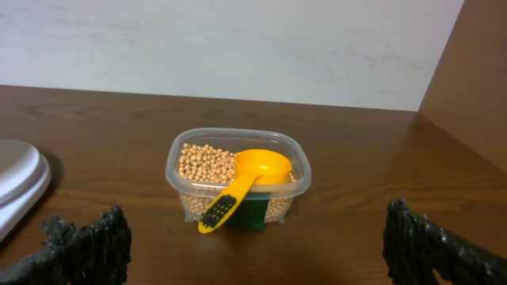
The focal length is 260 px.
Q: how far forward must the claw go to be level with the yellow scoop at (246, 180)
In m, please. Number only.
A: 0.145
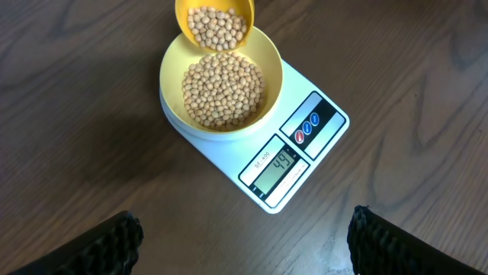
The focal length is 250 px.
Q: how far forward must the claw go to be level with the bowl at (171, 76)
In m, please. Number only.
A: 0.186
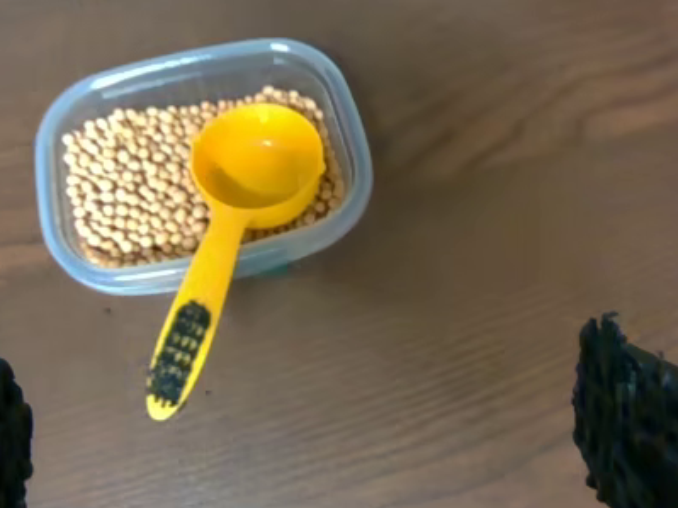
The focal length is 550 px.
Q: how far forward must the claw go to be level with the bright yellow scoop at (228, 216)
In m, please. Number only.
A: 0.155
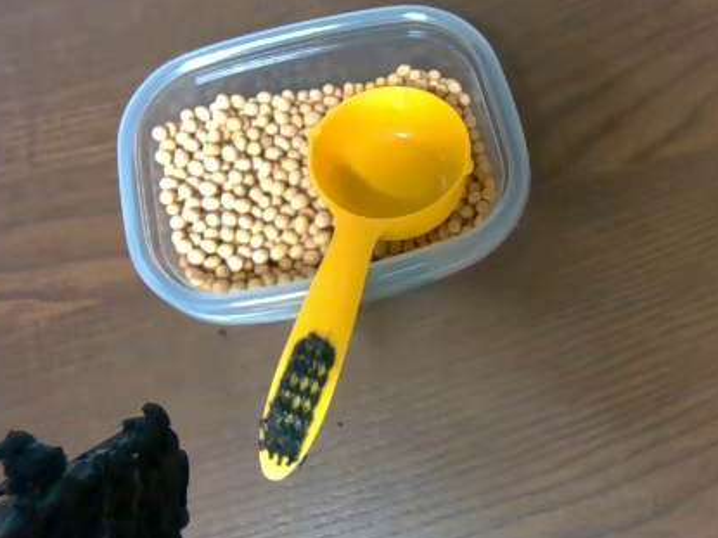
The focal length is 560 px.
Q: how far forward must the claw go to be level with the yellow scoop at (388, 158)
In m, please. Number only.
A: 0.167
